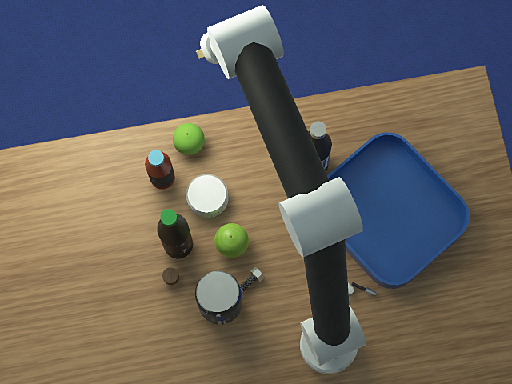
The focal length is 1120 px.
What's the distance to the cylinder at (x=170, y=276) from the camera position?
Answer:
7.3 feet
Depth estimate for the bolt at (x=252, y=278), please.
Answer:
7.3 feet
Give me the range from the camera to point (x=388, y=210).
Answer:
7.5 feet
Find the depth of point (x=383, y=196).
Answer:
7.5 feet
